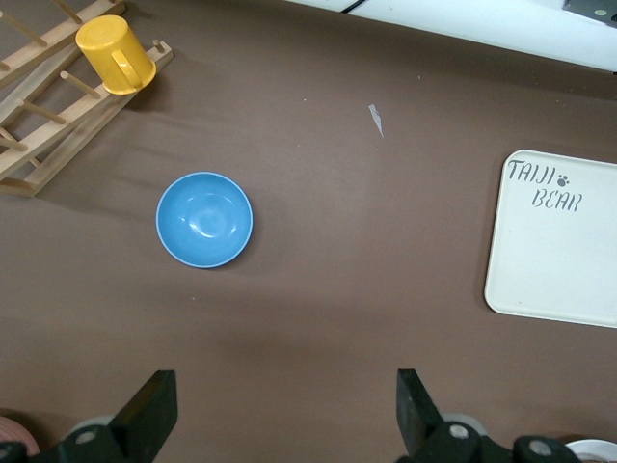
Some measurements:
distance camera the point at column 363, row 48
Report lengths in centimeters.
Roughly 58.7 cm
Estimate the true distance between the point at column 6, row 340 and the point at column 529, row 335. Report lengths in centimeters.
Roughly 82.9 cm
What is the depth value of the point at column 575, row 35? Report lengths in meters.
Roughly 0.605 m
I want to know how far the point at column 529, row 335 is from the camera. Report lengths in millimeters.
Roughly 610 mm
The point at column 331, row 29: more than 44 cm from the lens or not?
Yep
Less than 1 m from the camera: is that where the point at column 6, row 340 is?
Yep
